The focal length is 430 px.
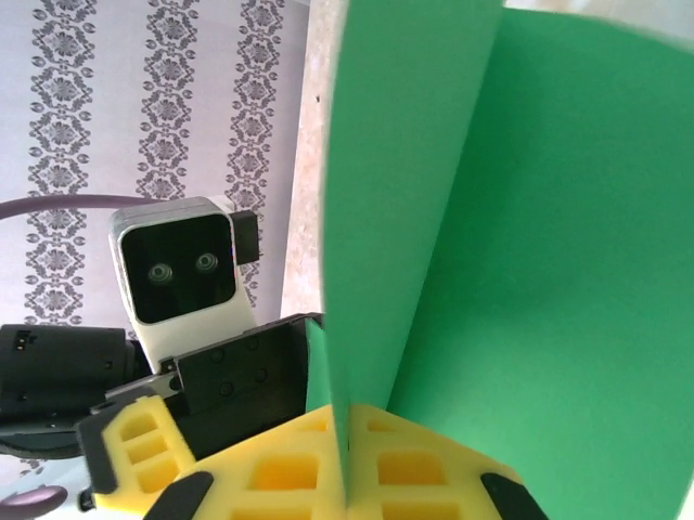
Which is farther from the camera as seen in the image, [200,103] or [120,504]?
[200,103]

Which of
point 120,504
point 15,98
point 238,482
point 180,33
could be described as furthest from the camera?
point 180,33

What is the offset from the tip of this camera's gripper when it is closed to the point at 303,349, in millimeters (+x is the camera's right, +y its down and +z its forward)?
(-19, 1, 87)

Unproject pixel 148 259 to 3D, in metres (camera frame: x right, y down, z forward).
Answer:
(-0.068, -0.002, 0.145)

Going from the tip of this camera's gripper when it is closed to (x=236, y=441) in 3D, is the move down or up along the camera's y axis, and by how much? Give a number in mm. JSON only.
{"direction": "down", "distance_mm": 34}

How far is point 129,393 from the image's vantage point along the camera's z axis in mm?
151

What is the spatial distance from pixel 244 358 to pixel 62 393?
3.81 inches

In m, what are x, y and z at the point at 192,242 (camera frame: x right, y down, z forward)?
(-0.054, -0.008, 0.150)

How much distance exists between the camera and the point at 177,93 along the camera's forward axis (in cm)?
64.6

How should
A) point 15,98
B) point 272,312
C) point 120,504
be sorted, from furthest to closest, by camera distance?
1. point 272,312
2. point 15,98
3. point 120,504

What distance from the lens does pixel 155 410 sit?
138 mm

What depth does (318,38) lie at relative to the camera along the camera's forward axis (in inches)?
25.44

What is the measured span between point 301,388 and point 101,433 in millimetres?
77

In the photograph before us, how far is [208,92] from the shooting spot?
665mm

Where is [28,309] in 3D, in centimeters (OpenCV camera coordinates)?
(-46.0, 6.4, 60.8)

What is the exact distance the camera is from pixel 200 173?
0.680 metres

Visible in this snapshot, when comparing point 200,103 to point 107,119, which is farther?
point 200,103

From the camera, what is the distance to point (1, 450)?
0.196 m

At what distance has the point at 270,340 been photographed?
0.564ft

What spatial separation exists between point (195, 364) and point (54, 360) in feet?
0.301

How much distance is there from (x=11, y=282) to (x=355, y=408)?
0.696 metres

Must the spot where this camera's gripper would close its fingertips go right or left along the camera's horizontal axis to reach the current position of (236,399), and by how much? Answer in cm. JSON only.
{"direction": "left", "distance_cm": 4.4}

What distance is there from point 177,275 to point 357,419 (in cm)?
9.8

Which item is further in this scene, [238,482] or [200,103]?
[200,103]

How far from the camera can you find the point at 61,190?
1.982ft

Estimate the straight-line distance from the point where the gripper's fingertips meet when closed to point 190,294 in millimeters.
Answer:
90

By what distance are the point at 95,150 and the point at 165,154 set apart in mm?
94
